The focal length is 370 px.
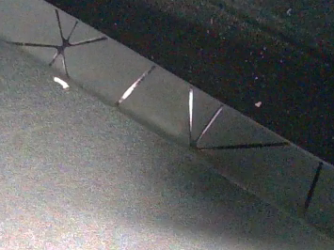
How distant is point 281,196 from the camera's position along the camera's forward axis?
0.108m

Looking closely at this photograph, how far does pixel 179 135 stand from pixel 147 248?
0.181 ft

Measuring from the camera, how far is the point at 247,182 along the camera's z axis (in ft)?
0.361

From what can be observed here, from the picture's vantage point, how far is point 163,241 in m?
0.141

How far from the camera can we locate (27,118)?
0.147 meters

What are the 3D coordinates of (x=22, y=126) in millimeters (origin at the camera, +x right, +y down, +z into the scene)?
(-60, 0, 147)

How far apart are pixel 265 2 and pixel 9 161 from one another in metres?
0.117

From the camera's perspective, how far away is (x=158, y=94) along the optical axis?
111mm

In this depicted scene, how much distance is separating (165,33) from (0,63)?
0.070 meters

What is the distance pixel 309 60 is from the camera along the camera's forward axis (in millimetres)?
137

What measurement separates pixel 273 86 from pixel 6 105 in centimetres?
10.5

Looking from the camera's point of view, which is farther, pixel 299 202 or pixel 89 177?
pixel 89 177

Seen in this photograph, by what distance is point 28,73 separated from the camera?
147mm

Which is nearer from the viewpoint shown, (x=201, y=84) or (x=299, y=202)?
(x=299, y=202)

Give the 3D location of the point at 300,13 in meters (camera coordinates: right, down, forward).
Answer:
(0.046, -0.039, 0.137)

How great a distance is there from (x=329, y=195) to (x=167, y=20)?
82 mm

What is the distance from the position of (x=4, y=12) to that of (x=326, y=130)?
0.385 ft

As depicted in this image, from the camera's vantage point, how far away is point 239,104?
13.8 cm

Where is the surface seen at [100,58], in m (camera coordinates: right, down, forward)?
(-0.021, -0.020, 0.114)

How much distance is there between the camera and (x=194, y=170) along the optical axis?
0.141 m

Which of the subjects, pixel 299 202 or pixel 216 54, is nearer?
pixel 299 202
